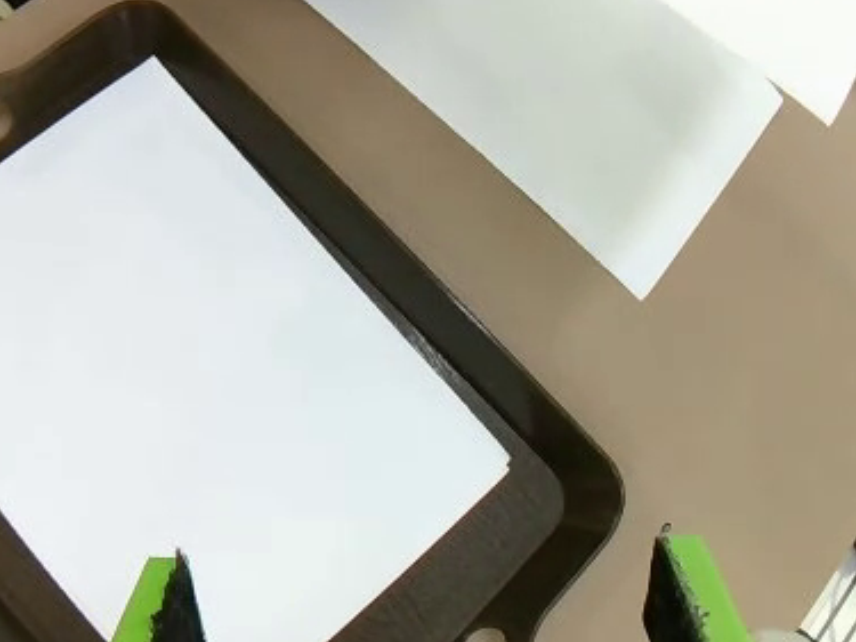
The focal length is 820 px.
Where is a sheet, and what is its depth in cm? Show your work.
Location: (124, 332)
Endpoints: (16, 527), (324, 252)
Size in the image = √((324 - 16)² + (527 - 252)²) = 413 px
Physical size ≈ 21.3 cm
Distance from the camera = focal length × physical size / size in the image = 820 × 21.3 / 413 = 42.3 cm
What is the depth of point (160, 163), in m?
0.425
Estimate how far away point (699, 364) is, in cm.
47.4
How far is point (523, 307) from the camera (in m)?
0.456
